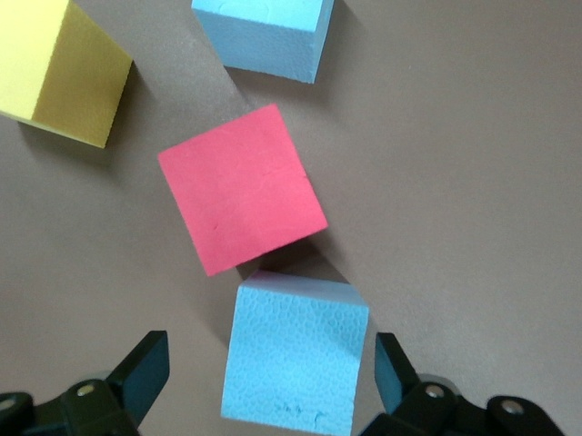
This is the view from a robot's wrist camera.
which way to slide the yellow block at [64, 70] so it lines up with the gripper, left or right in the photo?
Right
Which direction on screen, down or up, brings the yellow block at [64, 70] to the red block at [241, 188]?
Down
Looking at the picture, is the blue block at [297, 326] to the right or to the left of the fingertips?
Right
